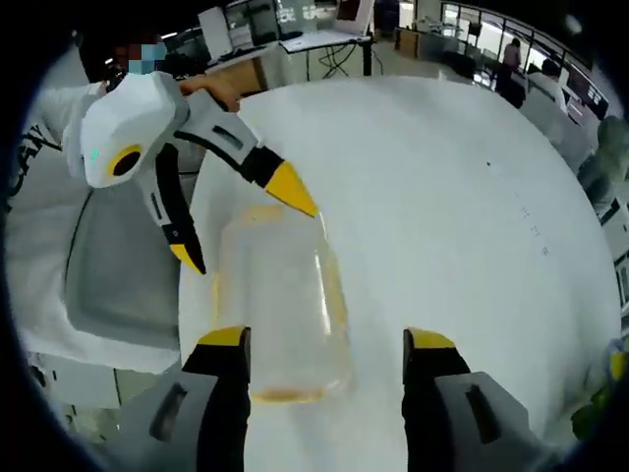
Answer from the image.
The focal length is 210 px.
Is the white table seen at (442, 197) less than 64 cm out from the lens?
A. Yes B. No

A

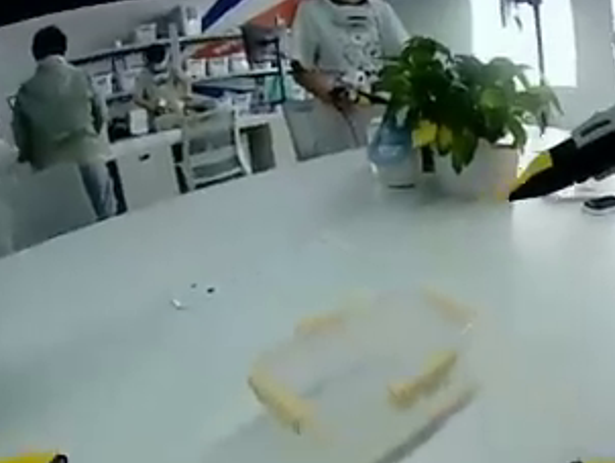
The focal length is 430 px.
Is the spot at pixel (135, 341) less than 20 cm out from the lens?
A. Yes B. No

B

